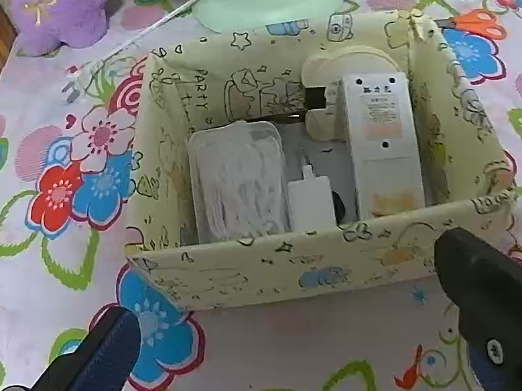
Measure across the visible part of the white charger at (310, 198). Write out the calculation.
Actual size ≈ 2.7 cm
Opposite edges: (287, 201), (332, 196)
Apparent size = √((332 - 287)² + (201 - 196)²) = 45 px
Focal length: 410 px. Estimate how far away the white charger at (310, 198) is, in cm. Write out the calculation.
Depth = focal length × actual size / apparent size = 410 × 2.7 / 45 = 24.6 cm
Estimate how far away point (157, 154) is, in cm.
22.5
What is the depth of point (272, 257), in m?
0.185
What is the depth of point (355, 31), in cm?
26.1
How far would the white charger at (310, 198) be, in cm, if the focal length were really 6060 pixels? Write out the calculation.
Depth = focal length × actual size / apparent size = 6060 × 2.7 / 45 = 363.6 cm
